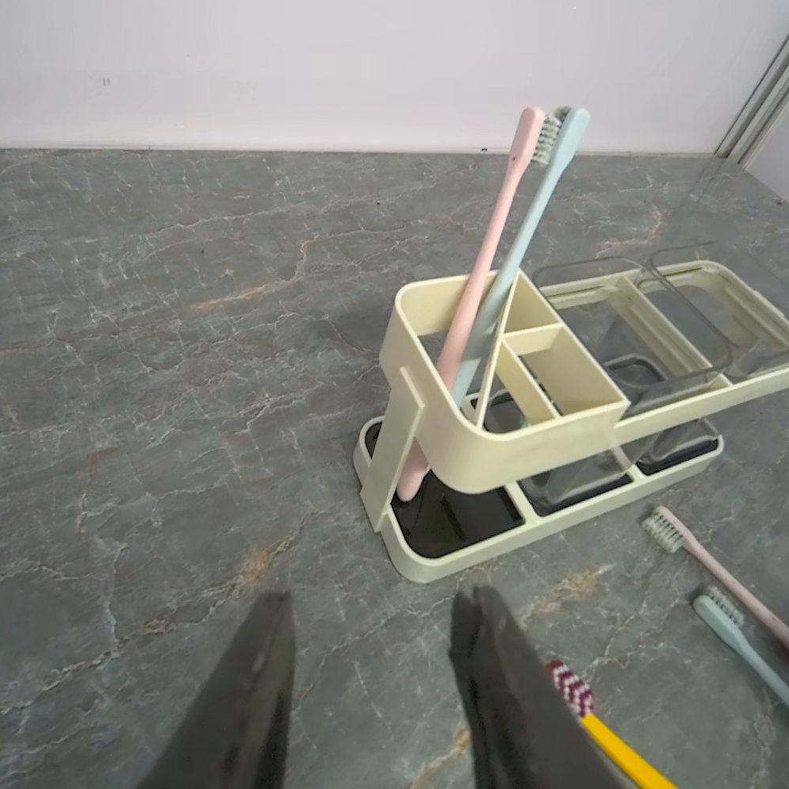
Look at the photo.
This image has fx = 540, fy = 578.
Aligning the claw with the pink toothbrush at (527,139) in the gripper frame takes 66 mm to the right and 50 mm up.
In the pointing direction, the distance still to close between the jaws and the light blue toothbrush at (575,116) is 174 mm.
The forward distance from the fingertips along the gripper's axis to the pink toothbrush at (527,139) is 167 mm.
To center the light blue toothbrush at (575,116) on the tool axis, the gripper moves 87 mm to the right and 58 mm up.
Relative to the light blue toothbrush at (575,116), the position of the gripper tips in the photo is lower.
